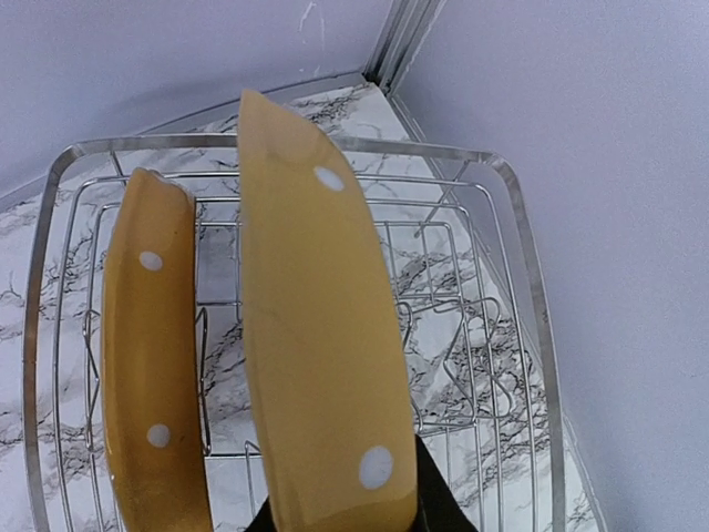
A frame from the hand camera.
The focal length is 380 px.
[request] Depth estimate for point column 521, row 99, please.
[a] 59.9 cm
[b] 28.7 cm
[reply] [b] 28.7 cm
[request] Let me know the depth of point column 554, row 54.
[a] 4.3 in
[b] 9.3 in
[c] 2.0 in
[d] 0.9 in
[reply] [b] 9.3 in
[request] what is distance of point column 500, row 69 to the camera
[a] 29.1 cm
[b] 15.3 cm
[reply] [a] 29.1 cm
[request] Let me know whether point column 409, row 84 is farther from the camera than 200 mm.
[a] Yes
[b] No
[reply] [a] Yes
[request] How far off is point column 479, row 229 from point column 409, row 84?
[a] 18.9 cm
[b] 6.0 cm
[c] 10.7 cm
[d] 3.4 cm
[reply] [a] 18.9 cm
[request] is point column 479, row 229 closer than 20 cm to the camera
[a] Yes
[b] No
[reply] [b] No
